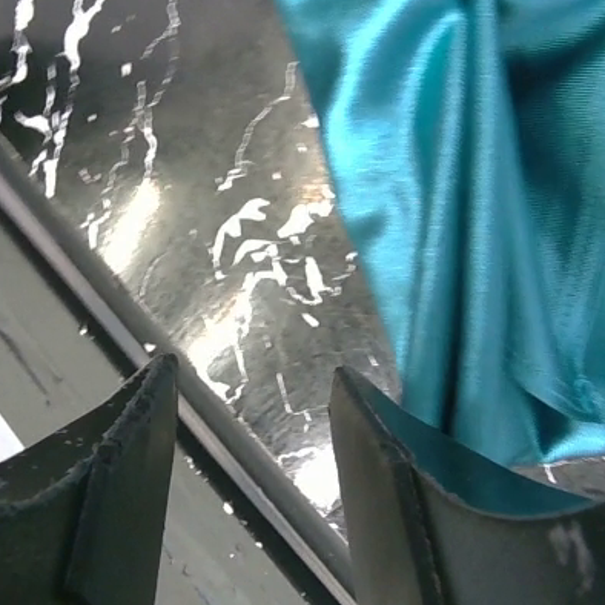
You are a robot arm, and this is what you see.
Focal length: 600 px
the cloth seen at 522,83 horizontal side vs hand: right
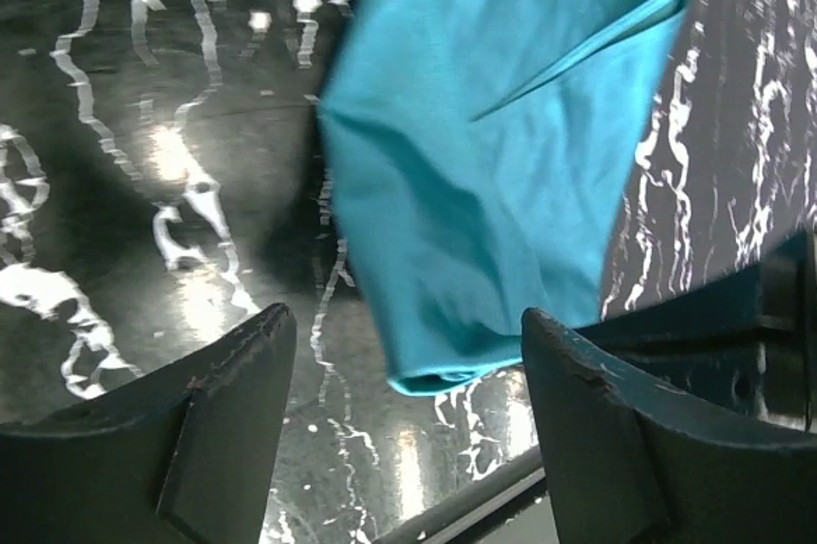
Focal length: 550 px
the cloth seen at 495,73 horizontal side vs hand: right
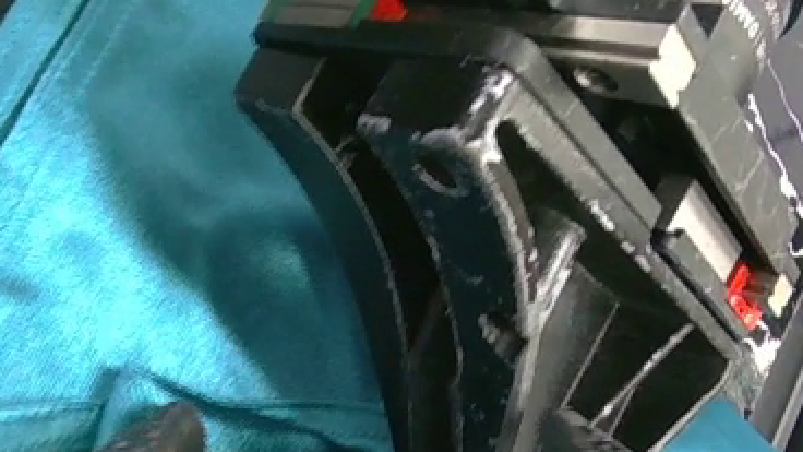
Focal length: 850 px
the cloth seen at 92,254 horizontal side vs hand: left
